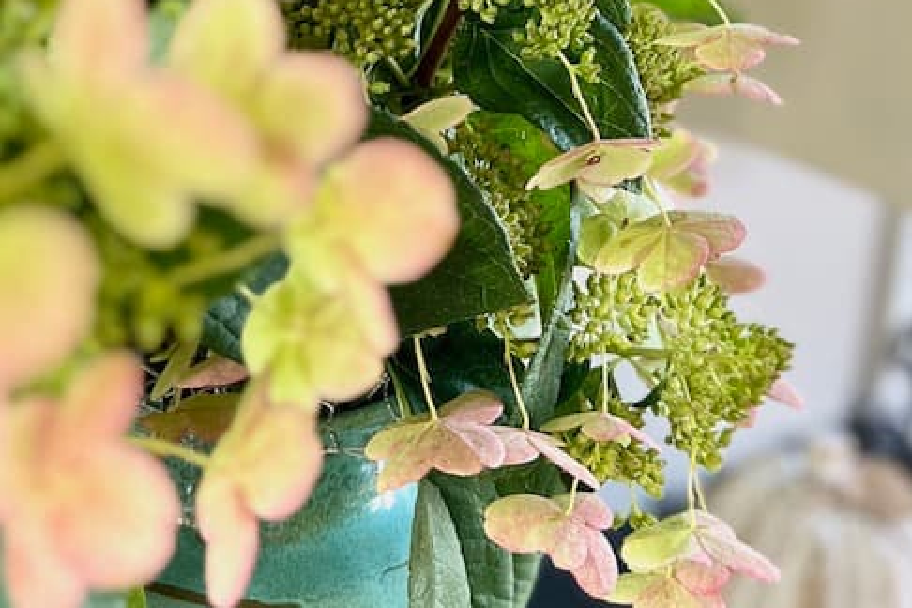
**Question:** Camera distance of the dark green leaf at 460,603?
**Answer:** 51.9 cm.

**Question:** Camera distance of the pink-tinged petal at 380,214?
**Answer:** 39.2 cm.

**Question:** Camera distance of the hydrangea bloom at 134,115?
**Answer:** 36.5 cm.

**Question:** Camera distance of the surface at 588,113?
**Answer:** 51.8 cm.

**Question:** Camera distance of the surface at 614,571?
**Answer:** 51.2 cm.

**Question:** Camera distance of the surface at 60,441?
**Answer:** 37.6 cm.

